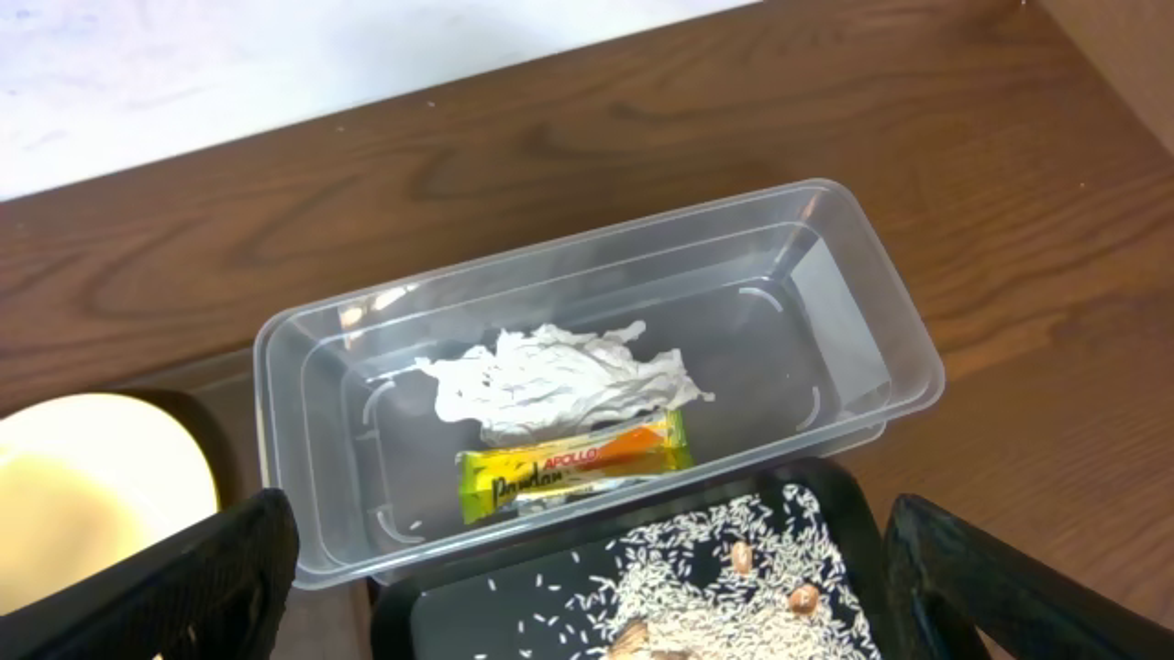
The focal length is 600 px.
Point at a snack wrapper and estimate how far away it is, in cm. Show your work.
Position in the image: (637, 450)
Edge pixels: (458, 489), (685, 434)
Apparent span = √((685 − 458)² + (489 − 434)²) = 234 px
Actual span ≈ 13.6 cm
Distance from the camera = focal length × actual span ÷ apparent span = 600 × 13.6 ÷ 234 = 34.9 cm
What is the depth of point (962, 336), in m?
0.407
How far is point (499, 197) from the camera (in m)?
0.445
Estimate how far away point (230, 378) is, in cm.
39.0
